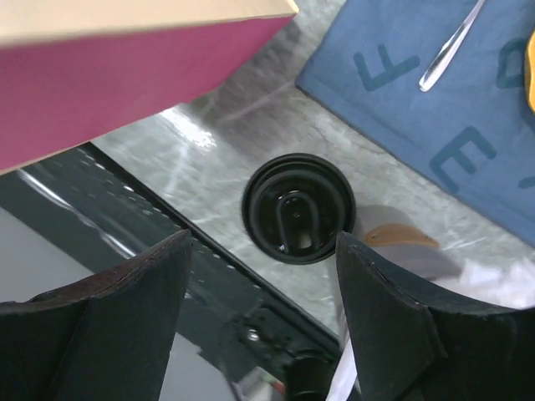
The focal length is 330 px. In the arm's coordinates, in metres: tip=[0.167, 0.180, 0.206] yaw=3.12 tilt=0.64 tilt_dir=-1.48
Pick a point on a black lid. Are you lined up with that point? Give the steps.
Black lid: pixel (298, 204)
Spot straight below the gripper: (279, 192)
Offset right in the picture: about 0.014 m
Offset up in the picture: about -0.009 m
Picture right, in the arm's axes = (cos(yaw), sin(yaw)) = (cos(3.12), sin(3.12)) = (-1.000, 0.022)
Picture up, in the arm's axes = (-sin(yaw), cos(yaw)) = (-0.022, -1.000)
Move = offset right * picture right + offset up * picture up = 0.014 * (-1.000, 0.022) + (-0.009) * (-0.022, -1.000) = (-0.014, 0.009) m
Goal = tip + move = (0.167, 0.180) + (-0.014, 0.009) = (0.153, 0.189) m
Distance to move = sqrt((-0.014)^2 + 0.009^2) = 0.017 m
Lined up (within 0.02 m)? 0.017 < 0.02, so yes
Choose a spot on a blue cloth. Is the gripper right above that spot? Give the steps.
Blue cloth: pixel (465, 133)
Spot straight below the gripper: (279, 192)
Offset right in the picture: about 0.172 m
Offset up in the picture: about 0.041 m
Picture right, in the arm's axes = (cos(yaw), sin(yaw)) = (cos(3.12), sin(3.12)) = (-1.000, 0.022)
Picture up, in the arm's axes = (-sin(yaw), cos(yaw)) = (-0.022, -1.000)
Move = offset right * picture right + offset up * picture up = 0.172 * (-1.000, 0.022) + 0.041 * (-0.022, -1.000) = (-0.173, -0.037) m
Goal = tip + move = (0.167, 0.180) + (-0.173, -0.037) = (-0.006, 0.143) m
Distance to move = sqrt((-0.173)^2 + (-0.037)^2) = 0.177 m
Lined up (within 0.02 m)? 0.177 >= 0.02, so no
